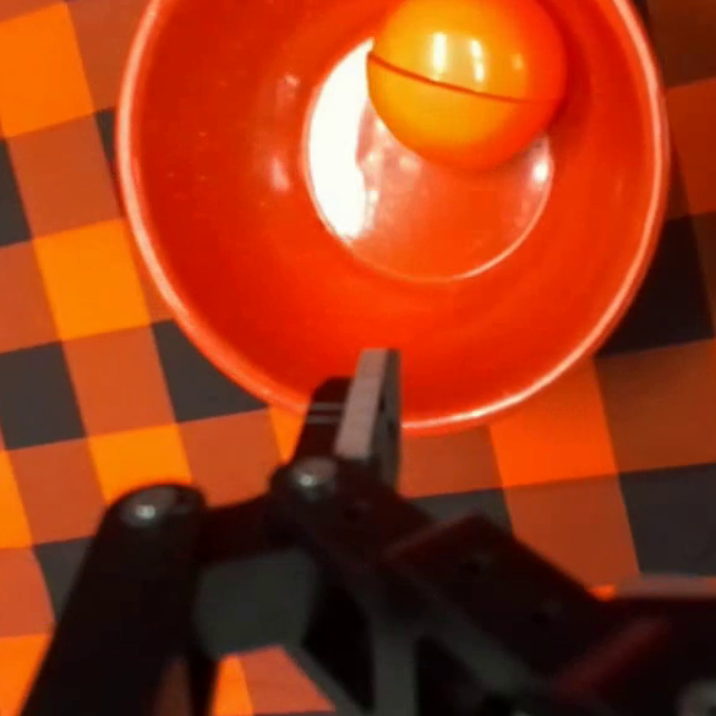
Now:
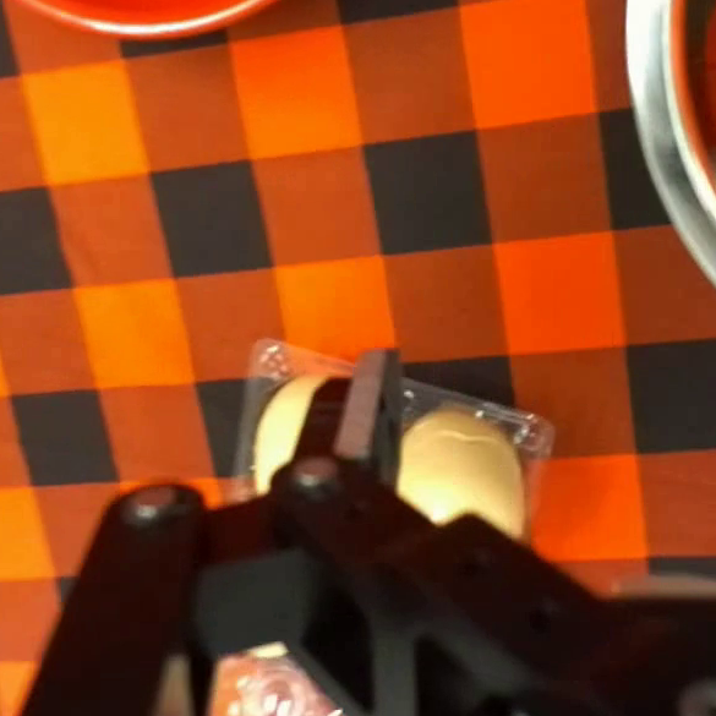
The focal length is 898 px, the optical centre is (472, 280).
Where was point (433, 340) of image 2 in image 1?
hidden
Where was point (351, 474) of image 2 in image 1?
on the gripper
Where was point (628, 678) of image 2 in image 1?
on the gripper
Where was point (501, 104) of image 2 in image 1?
out of view
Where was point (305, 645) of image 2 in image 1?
on the gripper
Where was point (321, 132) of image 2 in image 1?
[569, 461]
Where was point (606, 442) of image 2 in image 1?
out of view
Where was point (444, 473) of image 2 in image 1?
out of view
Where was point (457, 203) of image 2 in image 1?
out of view
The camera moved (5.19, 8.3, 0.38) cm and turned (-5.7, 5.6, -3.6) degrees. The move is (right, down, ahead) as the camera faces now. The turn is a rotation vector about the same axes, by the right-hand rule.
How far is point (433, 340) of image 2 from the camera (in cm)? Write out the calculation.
Same point in image 1: hidden, so can't triangulate
Depth ≈ 32.1 cm
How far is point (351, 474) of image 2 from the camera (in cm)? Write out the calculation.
Same point in image 1: it moves with the camera, so can't triangulate
Depth ≈ 11.6 cm
